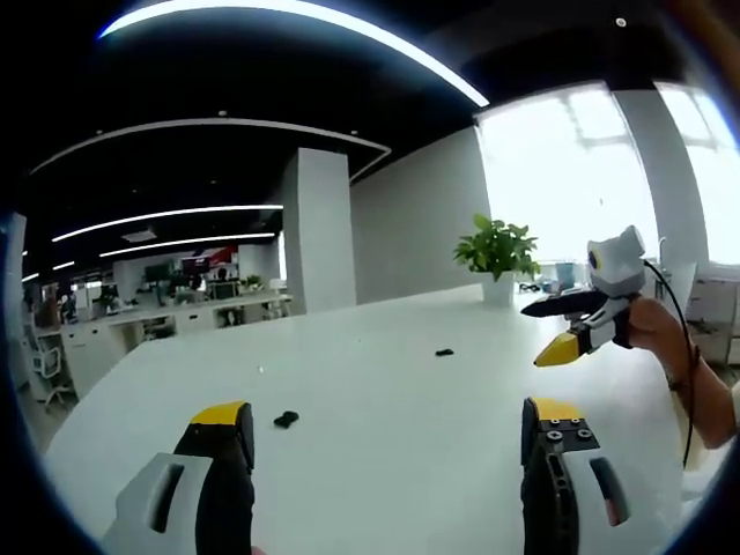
Subtracting the depth of the large white worktop at (x=393, y=382) from that of the point at (x=192, y=211) gives 3.052 m.
Subtracting the depth of the point at (x=409, y=404) from that of the point at (x=517, y=219) gives 1.756 m.
Subtracting the depth of the point at (x=481, y=245) from that of the point at (x=457, y=169) gives 1.522 m.
Subtracting the depth of the point at (x=268, y=354) from that of the point at (x=542, y=111) gives 1.012 m.
